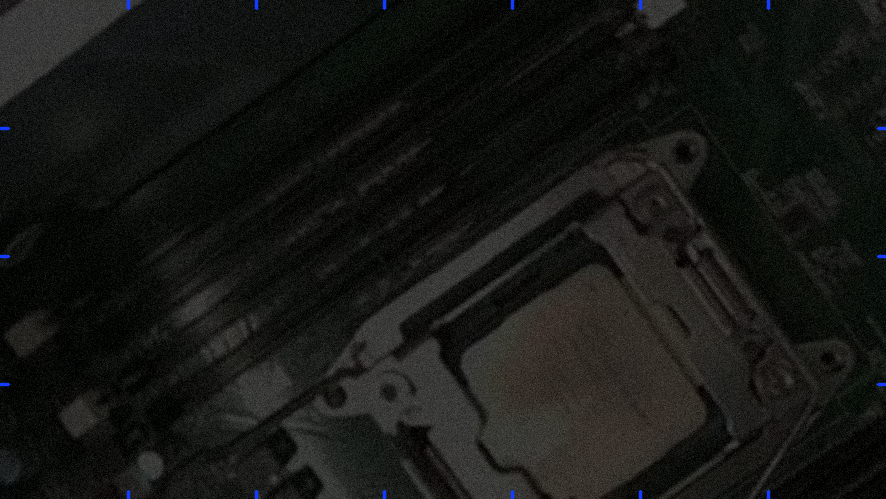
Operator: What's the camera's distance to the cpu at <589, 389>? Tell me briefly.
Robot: Estimated at 9.4 in.
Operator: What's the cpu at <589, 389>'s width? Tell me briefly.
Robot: Best guess: 1.7 in.
